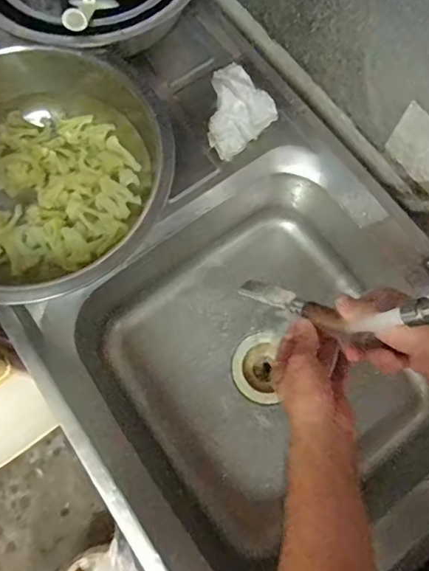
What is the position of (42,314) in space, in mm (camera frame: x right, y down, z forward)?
(-217, 36, 639)

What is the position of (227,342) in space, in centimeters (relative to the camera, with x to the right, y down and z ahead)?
(2.1, 9.0, 80.4)

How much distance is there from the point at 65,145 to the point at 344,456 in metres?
0.504

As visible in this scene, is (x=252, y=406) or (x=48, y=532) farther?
(x=48, y=532)

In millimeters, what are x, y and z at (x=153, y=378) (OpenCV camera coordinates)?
(-92, 141, 780)

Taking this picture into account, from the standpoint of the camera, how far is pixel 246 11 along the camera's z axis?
76.2 centimetres

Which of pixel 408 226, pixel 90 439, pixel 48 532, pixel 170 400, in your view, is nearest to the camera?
pixel 90 439

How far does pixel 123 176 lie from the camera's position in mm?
651

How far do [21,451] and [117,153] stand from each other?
1000 millimetres

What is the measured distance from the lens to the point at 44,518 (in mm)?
1337

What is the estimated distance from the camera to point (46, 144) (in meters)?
0.656

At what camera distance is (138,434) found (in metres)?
0.671

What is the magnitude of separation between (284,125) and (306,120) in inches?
1.30

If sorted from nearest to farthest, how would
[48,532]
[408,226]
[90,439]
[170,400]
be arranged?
1. [90,439]
2. [408,226]
3. [170,400]
4. [48,532]

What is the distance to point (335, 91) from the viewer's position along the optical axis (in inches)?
26.90

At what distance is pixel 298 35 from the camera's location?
0.673 metres

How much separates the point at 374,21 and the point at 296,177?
0.771 feet

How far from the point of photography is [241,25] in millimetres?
788

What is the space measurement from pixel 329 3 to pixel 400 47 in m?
0.119

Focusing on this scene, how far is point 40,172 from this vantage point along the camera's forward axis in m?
0.644

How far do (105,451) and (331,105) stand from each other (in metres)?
0.556

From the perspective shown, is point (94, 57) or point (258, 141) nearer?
point (94, 57)

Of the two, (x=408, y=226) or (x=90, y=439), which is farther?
(x=408, y=226)
